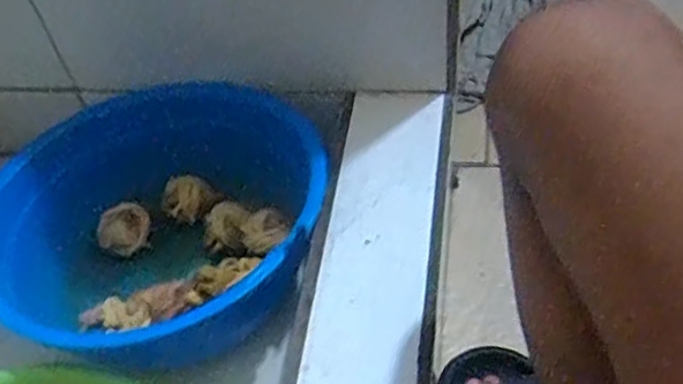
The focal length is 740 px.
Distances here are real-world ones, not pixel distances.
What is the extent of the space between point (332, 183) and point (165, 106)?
0.23 meters

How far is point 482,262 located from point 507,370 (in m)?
0.16

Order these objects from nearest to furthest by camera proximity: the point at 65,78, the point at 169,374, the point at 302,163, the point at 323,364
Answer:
the point at 323,364 < the point at 169,374 < the point at 302,163 < the point at 65,78

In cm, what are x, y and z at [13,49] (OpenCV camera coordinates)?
(-34.0, -14.8, 77.9)

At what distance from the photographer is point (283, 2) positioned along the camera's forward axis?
67.8 cm

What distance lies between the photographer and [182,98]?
77.6 cm

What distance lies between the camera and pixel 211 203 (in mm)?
773

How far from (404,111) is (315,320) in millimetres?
274

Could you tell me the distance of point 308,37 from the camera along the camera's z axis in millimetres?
704

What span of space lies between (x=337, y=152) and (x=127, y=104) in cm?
26.4

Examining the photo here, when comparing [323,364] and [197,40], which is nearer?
[323,364]

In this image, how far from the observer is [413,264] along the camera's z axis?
2.006 ft

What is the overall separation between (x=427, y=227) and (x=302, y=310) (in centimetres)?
13.6

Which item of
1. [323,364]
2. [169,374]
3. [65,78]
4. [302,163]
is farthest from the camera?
[65,78]

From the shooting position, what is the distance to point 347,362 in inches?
21.89

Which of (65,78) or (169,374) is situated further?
(65,78)

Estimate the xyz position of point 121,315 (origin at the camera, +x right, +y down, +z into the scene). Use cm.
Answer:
(-21.0, 11.8, 70.8)

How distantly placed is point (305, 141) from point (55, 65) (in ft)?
0.96

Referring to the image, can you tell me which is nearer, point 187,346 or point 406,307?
point 406,307

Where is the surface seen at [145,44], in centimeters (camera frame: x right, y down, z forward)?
(-20.0, -15.1, 76.4)

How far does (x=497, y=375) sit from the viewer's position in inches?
28.37

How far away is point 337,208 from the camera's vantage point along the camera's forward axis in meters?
0.64

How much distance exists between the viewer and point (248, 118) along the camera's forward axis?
726 millimetres
